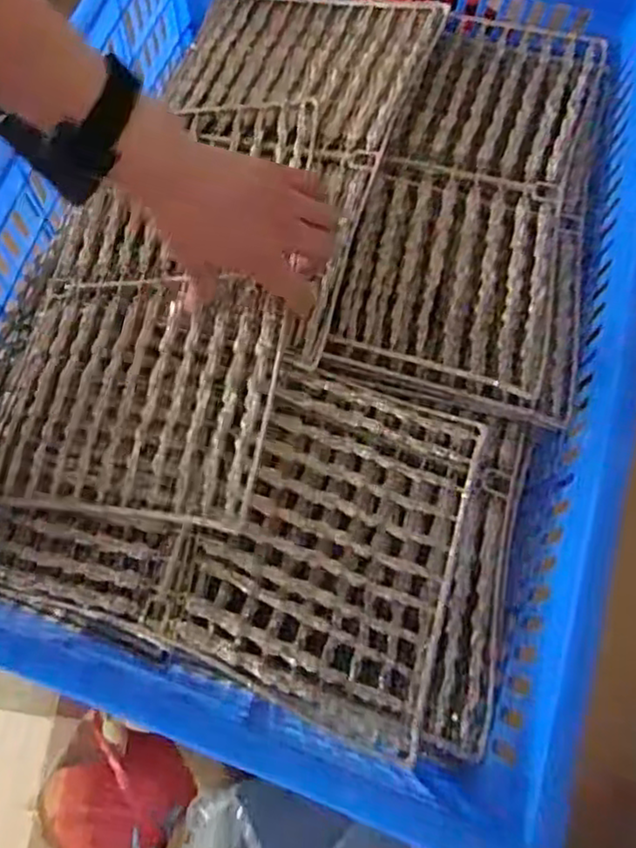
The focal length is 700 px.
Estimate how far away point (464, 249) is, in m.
0.567
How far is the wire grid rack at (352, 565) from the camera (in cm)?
47.1
